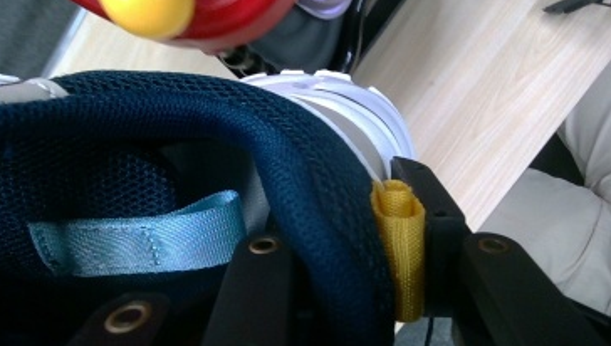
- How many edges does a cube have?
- A cube has twelve edges.
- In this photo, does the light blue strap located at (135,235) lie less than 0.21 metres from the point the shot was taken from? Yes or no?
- Yes.
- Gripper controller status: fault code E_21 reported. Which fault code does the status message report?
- The status message reports fault code E_21.
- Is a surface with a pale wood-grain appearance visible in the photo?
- Yes, a surface with a pale wood-grain appearance is visible.
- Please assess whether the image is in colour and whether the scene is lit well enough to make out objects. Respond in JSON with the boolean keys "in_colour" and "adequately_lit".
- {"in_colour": true, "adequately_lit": true}
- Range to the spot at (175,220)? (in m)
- 0.092 metres.
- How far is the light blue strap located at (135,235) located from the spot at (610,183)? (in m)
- 0.639 metres.
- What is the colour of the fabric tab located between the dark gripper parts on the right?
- The fabric tab is yellow.
